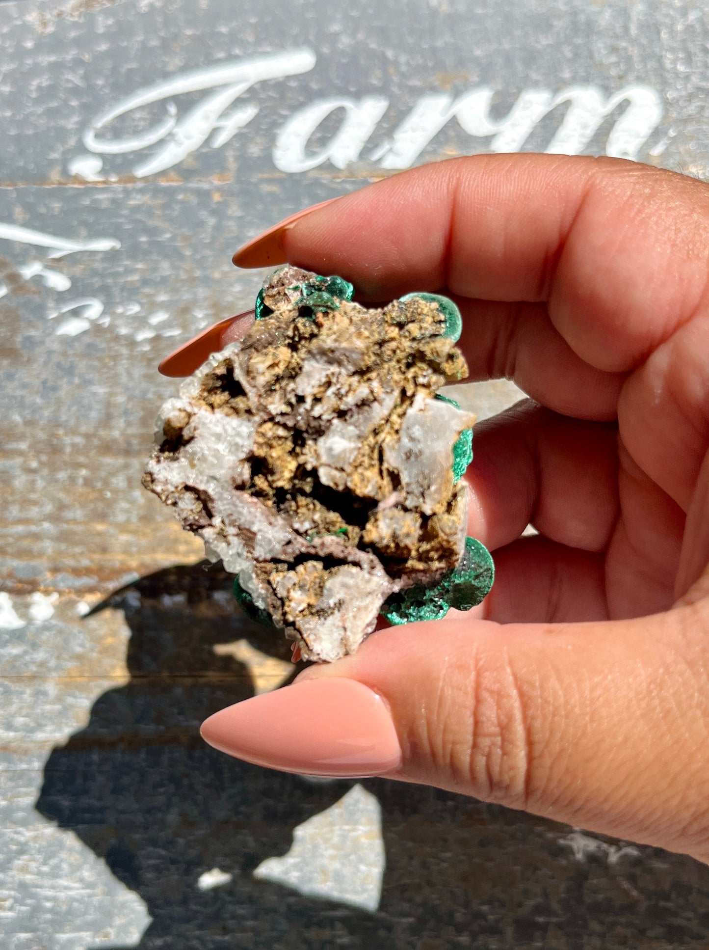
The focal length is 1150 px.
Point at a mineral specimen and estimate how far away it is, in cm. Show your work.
Location: (328, 463)
Endpoints: (294, 269), (360, 642)
Size in the image = √((360 − 294)² + (642 − 269)²) = 379 px
Physical size ≈ 4.5 cm
Distance from the camera = focal length × physical size / size in the image = 1150 × 4.5 / 379 = 13.7 cm
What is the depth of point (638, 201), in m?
0.148
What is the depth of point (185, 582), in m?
0.194
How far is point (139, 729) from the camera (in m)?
0.188
